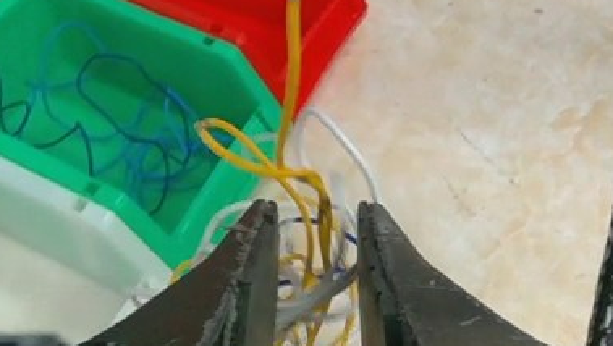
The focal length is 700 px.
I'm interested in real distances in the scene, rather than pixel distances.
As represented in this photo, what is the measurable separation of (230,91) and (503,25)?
242 millimetres

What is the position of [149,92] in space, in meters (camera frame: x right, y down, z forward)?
(-0.100, -0.051, 0.446)

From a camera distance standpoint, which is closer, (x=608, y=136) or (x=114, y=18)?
(x=114, y=18)

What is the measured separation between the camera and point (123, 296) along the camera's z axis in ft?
1.285

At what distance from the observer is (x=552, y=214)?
445 millimetres

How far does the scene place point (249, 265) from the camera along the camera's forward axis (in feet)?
0.350

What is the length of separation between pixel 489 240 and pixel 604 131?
0.130 metres

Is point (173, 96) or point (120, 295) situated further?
point (173, 96)

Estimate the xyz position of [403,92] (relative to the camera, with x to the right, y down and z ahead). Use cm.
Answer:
(6.8, -5.7, 49.0)

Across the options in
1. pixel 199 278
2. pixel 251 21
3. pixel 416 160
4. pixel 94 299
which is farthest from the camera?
pixel 251 21

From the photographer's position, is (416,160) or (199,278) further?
(416,160)

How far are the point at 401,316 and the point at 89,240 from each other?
0.938 ft

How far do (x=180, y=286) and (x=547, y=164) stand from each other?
0.409 metres

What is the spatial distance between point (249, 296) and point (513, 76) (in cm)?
44.9

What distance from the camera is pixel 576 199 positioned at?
452 millimetres

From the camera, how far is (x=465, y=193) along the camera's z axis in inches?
17.68

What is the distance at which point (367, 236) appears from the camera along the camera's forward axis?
121 millimetres

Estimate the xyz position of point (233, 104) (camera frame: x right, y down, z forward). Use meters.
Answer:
(-0.044, -0.041, 0.418)

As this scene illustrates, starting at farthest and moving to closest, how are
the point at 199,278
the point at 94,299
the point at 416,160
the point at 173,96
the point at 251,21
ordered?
the point at 251,21 > the point at 416,160 > the point at 173,96 > the point at 94,299 > the point at 199,278

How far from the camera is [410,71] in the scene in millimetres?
501

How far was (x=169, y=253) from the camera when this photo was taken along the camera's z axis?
0.358 meters

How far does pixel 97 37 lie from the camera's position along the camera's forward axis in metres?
0.427
